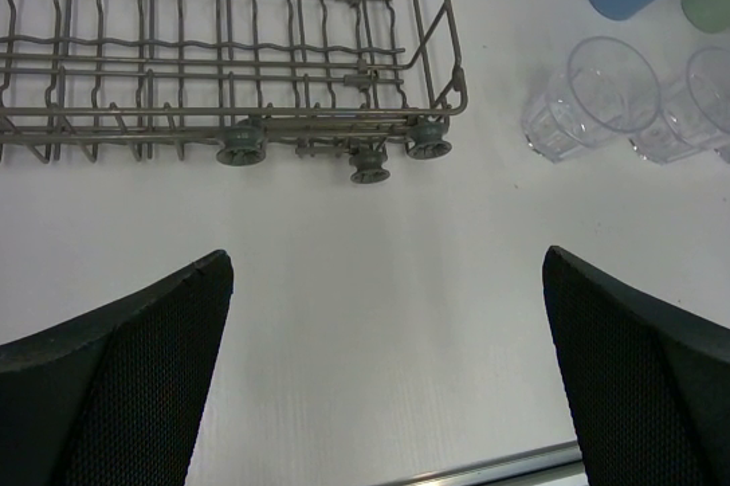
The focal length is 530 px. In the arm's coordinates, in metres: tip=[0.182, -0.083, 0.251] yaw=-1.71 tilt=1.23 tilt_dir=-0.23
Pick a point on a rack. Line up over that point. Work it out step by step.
Rack: pixel (149, 11)
Going straight down, the gripper lands at: (298, 331)
Error right in the image ≈ -0.131 m
Error up in the image ≈ 0.239 m
Image right, in the arm's axes = (cos(yaw), sin(yaw)) = (cos(-1.71), sin(-1.71)) = (-0.139, -0.990)
Image up, in the arm's axes = (-sin(yaw), cos(yaw)) = (0.990, -0.139)
Move = error right * image right + error up * image up = -0.131 * (-0.139, -0.990) + 0.239 * (0.990, -0.139) = (0.255, 0.096) m
Goal = tip + move = (0.182, -0.083) + (0.255, 0.096) = (0.437, 0.013) m
Length of the move = sqrt(0.255^2 + 0.096^2) = 0.272 m
Already lined up (within 0.02 m)? 0.272 >= 0.02, so no
